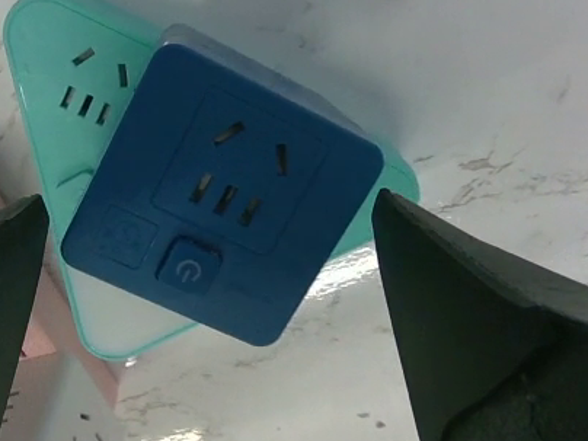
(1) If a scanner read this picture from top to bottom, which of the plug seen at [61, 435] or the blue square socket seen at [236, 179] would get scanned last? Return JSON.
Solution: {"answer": "the plug"}
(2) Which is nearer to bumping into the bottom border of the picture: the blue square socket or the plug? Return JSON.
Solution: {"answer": "the plug"}
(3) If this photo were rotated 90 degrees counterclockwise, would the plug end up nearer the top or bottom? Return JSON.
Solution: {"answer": "bottom"}
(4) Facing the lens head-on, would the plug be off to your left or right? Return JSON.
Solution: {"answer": "right"}
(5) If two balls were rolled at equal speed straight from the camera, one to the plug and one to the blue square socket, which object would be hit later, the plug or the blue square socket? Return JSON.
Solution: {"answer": "the plug"}
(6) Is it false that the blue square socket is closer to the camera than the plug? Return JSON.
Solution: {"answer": "no"}
